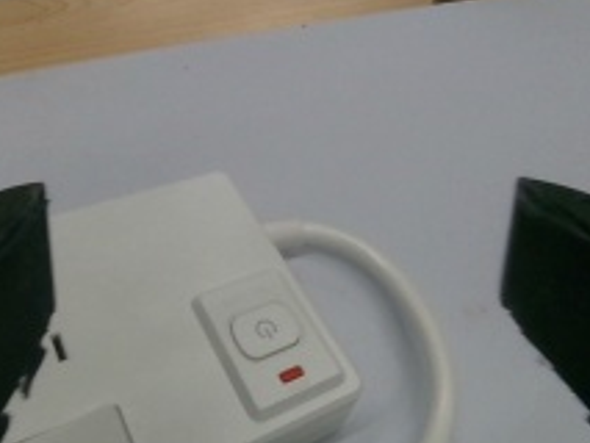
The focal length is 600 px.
Locate the strip with one point. Answer: x=156, y=305
distance camera the spot at pixel x=78, y=380
Answer in a sentence. Answer: It's about 0.147 metres away.
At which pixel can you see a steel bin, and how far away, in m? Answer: I can't tell, because I don't see any steel bin.
